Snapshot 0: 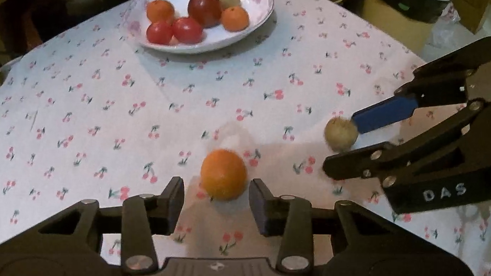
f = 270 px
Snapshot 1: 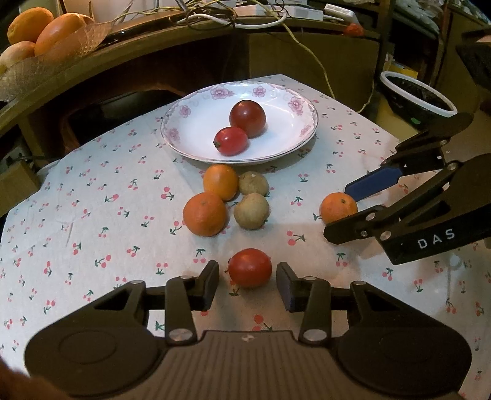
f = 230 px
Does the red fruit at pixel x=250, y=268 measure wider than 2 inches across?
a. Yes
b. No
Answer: b
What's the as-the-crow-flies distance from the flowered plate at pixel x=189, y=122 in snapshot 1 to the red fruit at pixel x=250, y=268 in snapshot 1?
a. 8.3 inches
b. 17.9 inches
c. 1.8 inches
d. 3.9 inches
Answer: a
